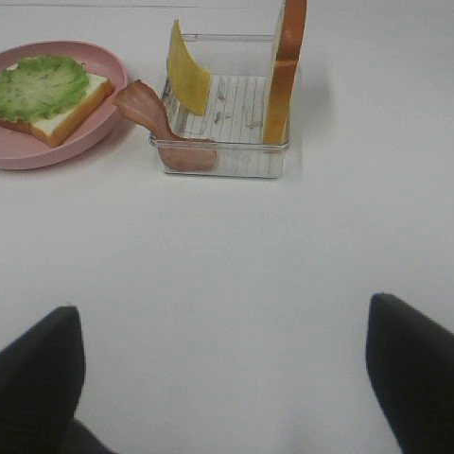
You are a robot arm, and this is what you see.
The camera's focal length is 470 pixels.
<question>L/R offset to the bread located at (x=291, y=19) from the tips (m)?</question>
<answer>Right: 0.07 m</answer>
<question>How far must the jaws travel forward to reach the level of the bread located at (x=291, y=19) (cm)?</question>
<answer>33 cm</answer>
